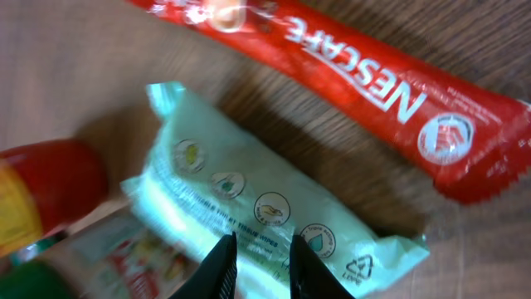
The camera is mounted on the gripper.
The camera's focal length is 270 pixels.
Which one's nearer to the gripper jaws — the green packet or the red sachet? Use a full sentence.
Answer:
The hand is nearer to either the green packet or the red sachet, and that one is the green packet.
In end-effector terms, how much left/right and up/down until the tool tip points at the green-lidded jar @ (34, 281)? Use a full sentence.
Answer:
Centering the claw on the green-lidded jar @ (34, 281) means moving it 0.105 m to the left and 0.036 m down.
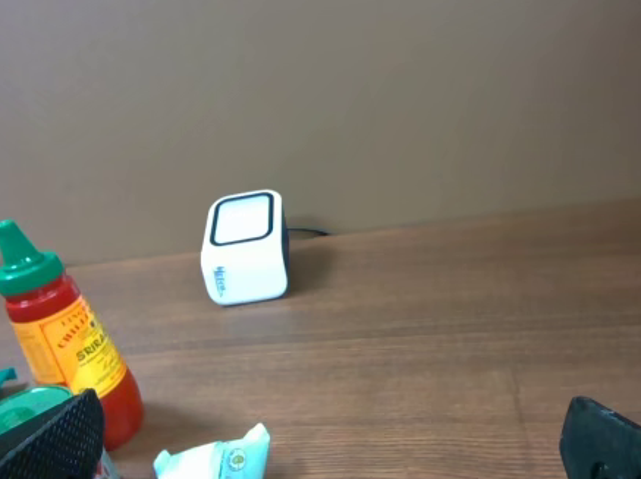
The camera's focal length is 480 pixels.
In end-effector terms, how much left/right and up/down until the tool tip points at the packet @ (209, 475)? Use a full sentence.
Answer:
Centering the claw on the packet @ (209, 475) means moving it 0.071 m to the left and 0.161 m down.
